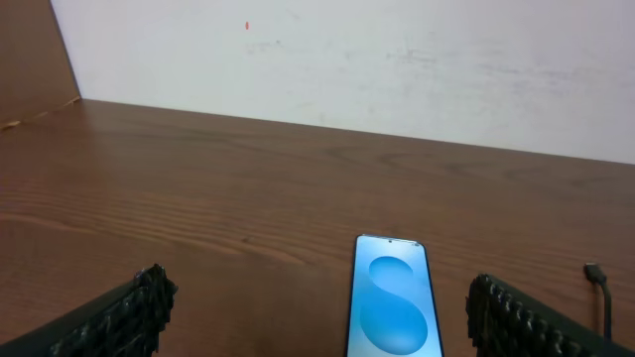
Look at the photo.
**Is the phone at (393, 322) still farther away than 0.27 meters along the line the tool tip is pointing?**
no

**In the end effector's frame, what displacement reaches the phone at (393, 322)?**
0.061 meters right, 0.151 meters down and 0.115 meters forward

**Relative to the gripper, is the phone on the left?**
no

